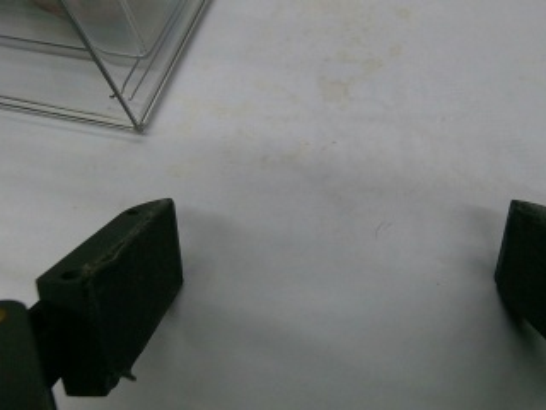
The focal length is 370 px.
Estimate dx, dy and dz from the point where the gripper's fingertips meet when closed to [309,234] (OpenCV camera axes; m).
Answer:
(-0.008, 0.002, -0.005)

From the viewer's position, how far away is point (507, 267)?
0.082 m

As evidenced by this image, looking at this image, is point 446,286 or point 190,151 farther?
point 190,151

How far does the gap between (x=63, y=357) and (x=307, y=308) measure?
0.055 meters

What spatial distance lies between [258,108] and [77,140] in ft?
0.196

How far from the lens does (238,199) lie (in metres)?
0.113

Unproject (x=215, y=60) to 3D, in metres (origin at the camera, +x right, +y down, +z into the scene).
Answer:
(-0.021, -0.053, 0.139)

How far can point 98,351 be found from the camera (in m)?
0.063

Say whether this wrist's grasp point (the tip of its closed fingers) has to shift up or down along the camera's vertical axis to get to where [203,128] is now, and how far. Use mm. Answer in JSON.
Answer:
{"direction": "up", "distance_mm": 32}

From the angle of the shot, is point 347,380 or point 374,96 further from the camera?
point 374,96

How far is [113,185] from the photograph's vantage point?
11.8 cm

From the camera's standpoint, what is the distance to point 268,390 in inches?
3.52

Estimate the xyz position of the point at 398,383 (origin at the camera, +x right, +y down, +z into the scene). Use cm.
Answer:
(3.1, 4.3, 8.8)

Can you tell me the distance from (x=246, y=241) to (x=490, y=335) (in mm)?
69

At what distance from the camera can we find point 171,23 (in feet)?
0.475

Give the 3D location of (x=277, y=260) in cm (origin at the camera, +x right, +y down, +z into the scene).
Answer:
(0.1, 1.5, 10.3)

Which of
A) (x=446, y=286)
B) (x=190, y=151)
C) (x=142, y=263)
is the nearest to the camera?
(x=142, y=263)

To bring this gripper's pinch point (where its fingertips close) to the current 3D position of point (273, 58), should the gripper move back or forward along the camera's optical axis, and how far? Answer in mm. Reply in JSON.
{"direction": "forward", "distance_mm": 26}

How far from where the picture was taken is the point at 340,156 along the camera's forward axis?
117mm

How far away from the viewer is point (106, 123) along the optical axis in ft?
0.421

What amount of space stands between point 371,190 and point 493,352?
0.054m

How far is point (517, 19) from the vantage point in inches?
5.52

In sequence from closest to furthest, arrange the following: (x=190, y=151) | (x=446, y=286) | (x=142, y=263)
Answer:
(x=142, y=263) < (x=446, y=286) < (x=190, y=151)

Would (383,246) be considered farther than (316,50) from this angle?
No

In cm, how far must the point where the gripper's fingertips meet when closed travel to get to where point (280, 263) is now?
2.1

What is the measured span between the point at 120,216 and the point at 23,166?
6.2 cm

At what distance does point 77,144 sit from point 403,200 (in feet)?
0.345
